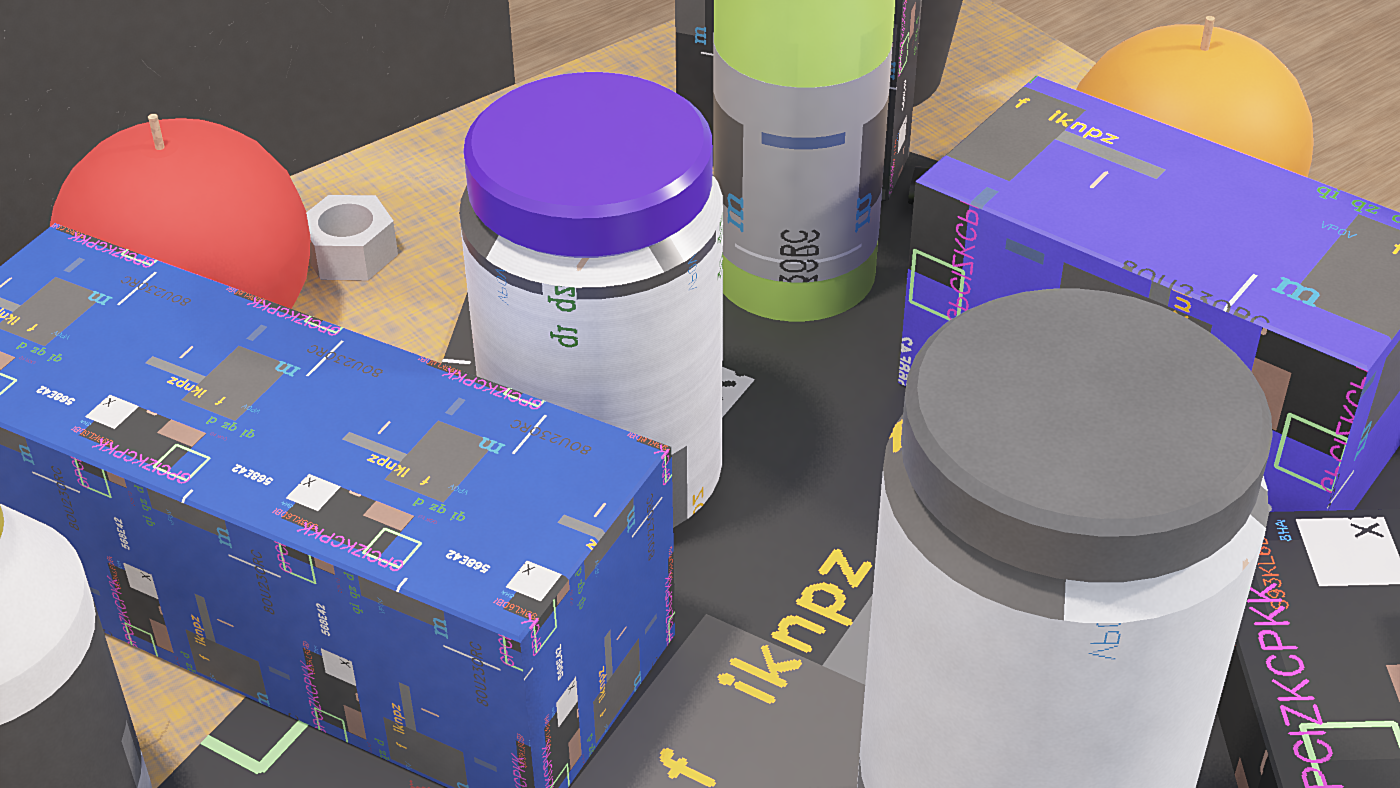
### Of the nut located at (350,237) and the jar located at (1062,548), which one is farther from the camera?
The nut

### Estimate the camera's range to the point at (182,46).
95.0 centimeters

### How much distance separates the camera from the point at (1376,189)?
168.5 centimeters

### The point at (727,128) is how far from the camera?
55.5 centimeters

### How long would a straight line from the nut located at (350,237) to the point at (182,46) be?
39.9 centimeters

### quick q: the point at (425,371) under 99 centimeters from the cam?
Yes

